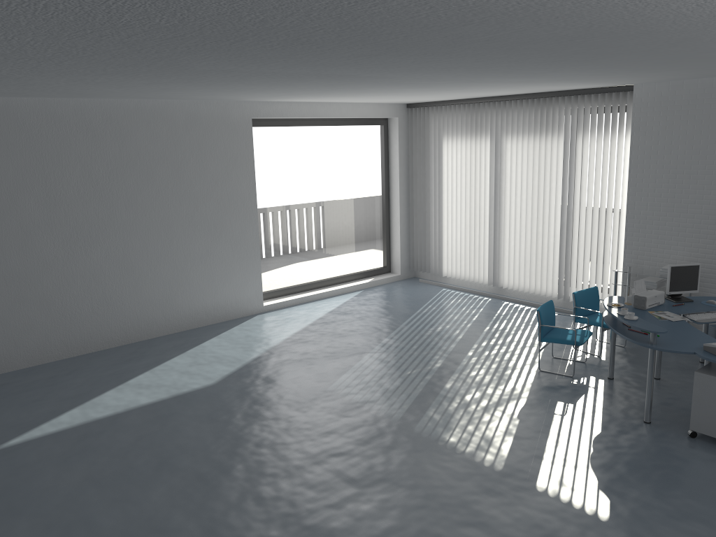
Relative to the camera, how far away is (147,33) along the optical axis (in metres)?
3.24

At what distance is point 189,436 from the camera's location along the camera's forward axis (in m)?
5.68

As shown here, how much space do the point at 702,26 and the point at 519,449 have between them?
11.3 ft

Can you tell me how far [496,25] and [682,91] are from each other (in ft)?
17.6

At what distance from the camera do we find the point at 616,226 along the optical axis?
337 inches

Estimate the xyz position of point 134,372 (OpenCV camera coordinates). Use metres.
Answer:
(-2.64, 1.23, 7.33)

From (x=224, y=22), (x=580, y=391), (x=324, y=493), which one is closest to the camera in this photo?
(x=224, y=22)

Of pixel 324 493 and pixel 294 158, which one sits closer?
pixel 324 493

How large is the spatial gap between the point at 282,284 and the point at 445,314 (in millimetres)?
2766

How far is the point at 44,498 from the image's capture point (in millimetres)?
4751

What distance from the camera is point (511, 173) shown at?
380 inches

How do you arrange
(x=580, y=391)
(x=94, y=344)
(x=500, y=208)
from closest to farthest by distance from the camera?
(x=580, y=391) < (x=94, y=344) < (x=500, y=208)

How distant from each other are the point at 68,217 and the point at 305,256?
3955mm

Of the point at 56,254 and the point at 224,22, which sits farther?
the point at 56,254

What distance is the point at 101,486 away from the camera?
4903 millimetres

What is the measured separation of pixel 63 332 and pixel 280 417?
3.50 m

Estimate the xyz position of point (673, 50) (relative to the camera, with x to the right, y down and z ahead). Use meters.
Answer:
(2.35, -1.62, 4.61)

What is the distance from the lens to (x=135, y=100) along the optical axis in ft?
26.2

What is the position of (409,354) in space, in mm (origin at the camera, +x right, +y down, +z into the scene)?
(633, 1064, 7638)

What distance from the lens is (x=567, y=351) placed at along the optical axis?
24.9 feet

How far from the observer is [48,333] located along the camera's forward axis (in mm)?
7698

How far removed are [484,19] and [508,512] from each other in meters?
3.28

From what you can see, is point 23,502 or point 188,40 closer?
point 188,40
